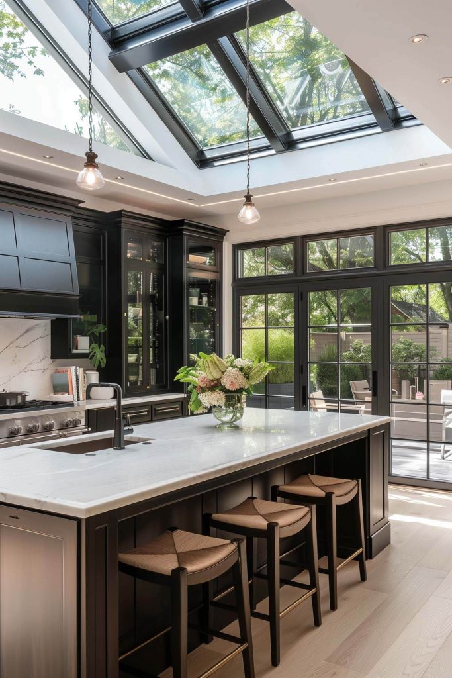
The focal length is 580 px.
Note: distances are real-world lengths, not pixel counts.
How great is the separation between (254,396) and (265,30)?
3756mm

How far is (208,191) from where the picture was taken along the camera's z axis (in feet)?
19.4

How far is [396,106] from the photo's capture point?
4.83m

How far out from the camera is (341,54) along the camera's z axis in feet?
14.7

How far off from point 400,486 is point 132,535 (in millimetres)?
3934

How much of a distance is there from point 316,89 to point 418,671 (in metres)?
4.35

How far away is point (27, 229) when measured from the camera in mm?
4680

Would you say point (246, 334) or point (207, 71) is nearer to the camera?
point (207, 71)

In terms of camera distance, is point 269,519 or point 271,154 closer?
point 269,519

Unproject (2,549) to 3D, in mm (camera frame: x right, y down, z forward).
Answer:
(-790, 742, 2035)

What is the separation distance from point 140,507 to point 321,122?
14.1ft

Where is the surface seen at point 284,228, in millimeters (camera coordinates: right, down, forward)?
(643, -1224, 6359)

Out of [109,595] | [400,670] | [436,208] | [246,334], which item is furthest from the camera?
[246,334]

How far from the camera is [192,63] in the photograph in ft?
16.1

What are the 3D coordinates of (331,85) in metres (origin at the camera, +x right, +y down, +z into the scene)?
(0.89, -2.14, 4.85)

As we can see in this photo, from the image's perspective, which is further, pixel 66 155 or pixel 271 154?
pixel 271 154

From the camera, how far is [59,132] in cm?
446

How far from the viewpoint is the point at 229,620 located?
9.51ft

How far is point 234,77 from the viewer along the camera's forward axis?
4918 millimetres

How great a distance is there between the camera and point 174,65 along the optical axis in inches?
195

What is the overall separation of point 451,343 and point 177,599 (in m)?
4.21

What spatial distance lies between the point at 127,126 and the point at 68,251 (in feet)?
4.50

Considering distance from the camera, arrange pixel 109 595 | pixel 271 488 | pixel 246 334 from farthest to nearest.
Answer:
pixel 246 334
pixel 271 488
pixel 109 595
